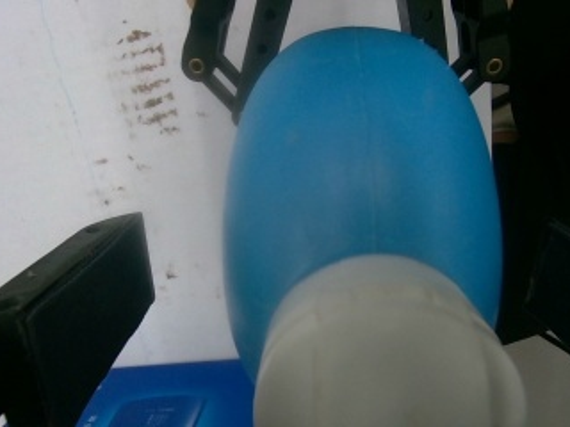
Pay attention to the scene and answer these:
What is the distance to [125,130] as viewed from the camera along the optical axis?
0.291 m

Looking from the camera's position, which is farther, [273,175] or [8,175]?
[8,175]

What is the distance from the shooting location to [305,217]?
9.2 centimetres

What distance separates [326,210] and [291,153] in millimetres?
17

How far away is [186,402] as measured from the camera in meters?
0.294

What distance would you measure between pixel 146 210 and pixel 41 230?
0.090 metres

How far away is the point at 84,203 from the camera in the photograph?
310mm

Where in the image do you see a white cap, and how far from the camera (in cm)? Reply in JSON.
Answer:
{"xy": [385, 354], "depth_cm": 6.9}

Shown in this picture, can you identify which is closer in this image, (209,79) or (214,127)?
(209,79)

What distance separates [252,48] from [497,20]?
76 millimetres

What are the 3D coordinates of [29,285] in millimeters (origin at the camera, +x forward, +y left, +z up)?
(66, 42, -12)

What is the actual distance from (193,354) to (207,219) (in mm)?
126

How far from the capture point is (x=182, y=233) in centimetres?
31.0

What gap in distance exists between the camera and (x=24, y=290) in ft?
0.210

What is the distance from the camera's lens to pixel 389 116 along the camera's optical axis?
3.53 inches

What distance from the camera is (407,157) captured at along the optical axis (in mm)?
91

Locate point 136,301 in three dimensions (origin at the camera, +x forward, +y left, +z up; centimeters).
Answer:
(9.0, 3.4, -2.0)

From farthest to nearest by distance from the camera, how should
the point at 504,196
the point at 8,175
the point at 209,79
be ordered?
1. the point at 504,196
2. the point at 8,175
3. the point at 209,79
